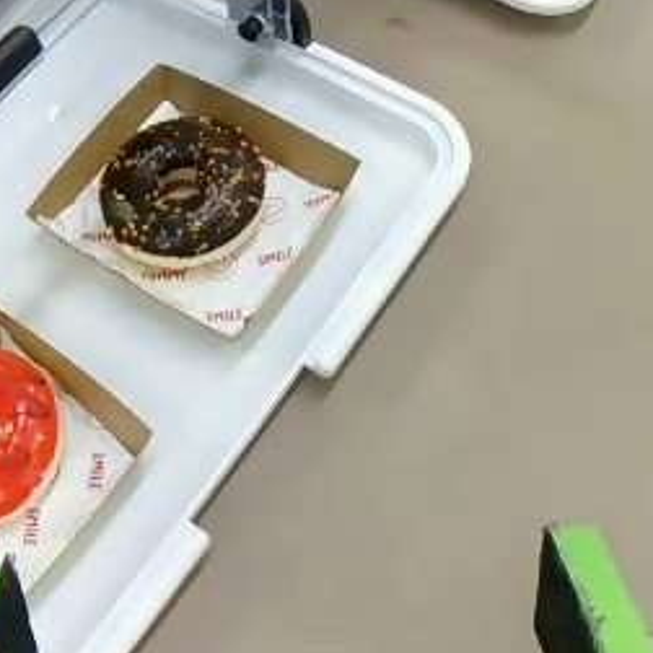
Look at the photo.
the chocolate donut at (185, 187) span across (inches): 3.6
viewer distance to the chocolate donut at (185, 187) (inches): 20.4
